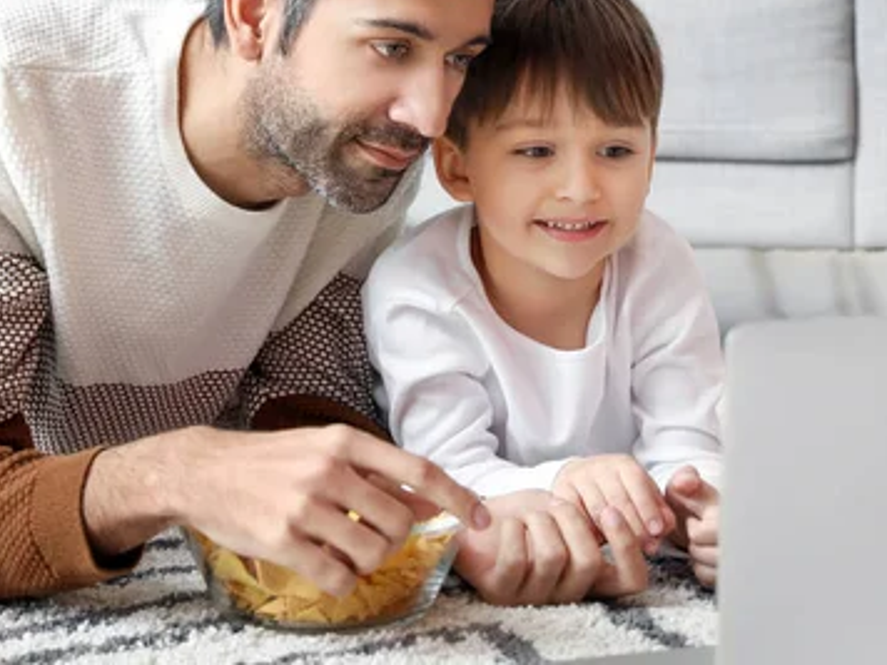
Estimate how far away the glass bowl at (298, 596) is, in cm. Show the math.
Endpoints: (201, 572), (455, 554)
Physical span ≈ 15.2 cm
Span in the image = √((455 − 201)² + (572 − 554)²) = 255 px
Focal length ≈ 1850 px
Depth = focal length × physical span ÷ span in the image = 1850 × 15.2 ÷ 255 = 110.3 cm
